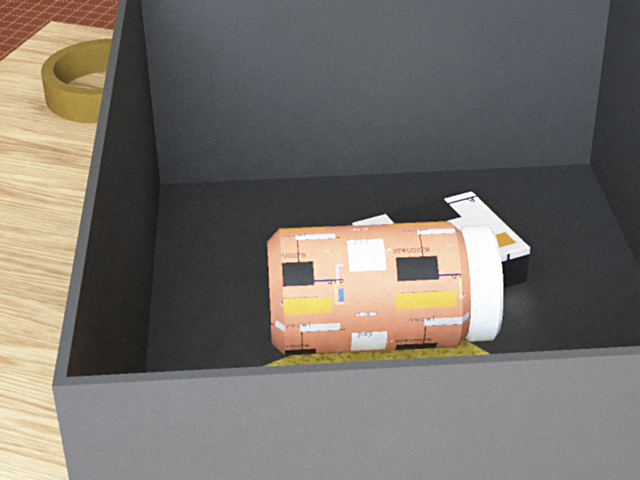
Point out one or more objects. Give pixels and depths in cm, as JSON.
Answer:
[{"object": "jar", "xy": [383, 287], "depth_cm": 57.1}]

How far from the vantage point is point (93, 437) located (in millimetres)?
419

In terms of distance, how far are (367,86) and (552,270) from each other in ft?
0.557

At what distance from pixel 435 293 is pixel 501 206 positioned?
237 millimetres

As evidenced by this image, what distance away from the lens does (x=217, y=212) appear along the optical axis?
0.795 meters

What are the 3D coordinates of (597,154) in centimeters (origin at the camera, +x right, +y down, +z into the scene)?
(18.4, -5.7, 81.7)

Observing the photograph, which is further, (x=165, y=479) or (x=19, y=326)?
(x=19, y=326)

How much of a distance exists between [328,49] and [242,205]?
0.379 feet

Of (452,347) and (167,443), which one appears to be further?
(452,347)

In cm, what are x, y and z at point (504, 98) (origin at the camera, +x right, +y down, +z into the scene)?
(12.1, -9.3, 80.5)

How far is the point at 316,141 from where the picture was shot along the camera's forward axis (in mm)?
814

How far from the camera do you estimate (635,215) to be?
0.740 meters

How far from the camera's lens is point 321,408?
418 mm

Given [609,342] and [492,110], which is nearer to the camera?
[609,342]

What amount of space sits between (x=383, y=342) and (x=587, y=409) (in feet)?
0.560

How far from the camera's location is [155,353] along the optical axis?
679 mm

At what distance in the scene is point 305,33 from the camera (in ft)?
2.526

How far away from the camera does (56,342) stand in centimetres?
69.3
